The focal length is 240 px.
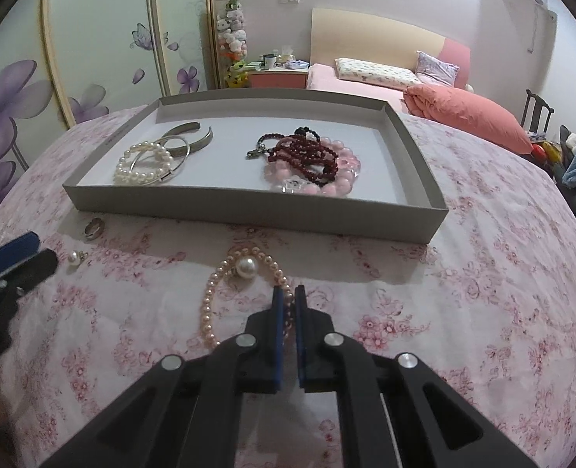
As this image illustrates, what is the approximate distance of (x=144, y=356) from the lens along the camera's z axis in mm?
103

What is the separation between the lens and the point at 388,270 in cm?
14.1

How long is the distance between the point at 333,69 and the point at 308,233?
1979 mm

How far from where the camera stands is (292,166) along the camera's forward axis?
18.8 cm

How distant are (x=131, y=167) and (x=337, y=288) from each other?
233 millimetres

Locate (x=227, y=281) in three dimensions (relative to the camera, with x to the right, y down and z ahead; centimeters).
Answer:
(-3.6, 2.8, 13.7)

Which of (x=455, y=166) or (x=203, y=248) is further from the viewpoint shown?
(x=455, y=166)

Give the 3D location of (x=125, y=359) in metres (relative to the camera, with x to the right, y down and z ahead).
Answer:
(-0.093, 0.072, 0.100)

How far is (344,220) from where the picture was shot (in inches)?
5.65

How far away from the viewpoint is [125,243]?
6.00 inches

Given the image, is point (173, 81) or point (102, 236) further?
point (173, 81)

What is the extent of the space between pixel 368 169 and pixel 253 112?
17.3cm

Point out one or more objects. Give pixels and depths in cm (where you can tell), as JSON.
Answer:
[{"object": "pink pearl bracelet", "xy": [212, 293]}, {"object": "floral cloth", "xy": [484, 293], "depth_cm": 12.5}]

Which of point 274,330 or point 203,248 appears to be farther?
point 203,248

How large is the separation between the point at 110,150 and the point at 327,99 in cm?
27.6

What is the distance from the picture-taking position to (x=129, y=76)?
2.883ft

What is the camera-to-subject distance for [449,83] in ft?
4.663

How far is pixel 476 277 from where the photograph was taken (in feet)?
0.440
